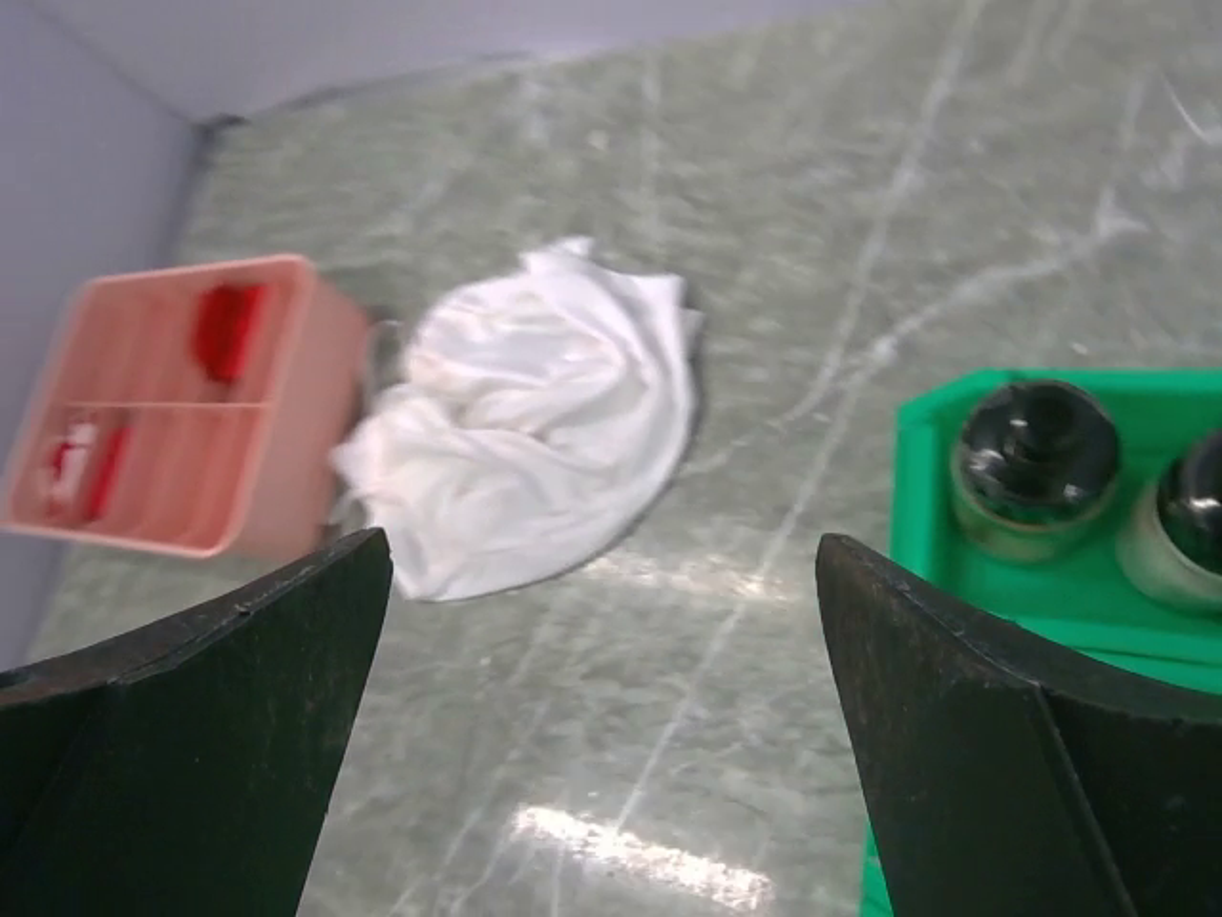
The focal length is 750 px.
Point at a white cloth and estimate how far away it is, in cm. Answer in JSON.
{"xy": [531, 428], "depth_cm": 51.0}
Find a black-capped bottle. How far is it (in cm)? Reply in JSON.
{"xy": [1037, 449], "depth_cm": 28.1}
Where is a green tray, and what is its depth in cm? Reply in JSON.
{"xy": [1165, 409], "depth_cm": 32.7}
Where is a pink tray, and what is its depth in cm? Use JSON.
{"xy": [222, 469], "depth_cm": 56.7}
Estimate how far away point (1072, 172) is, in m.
0.434
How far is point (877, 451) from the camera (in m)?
0.433
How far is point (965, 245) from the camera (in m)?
0.447
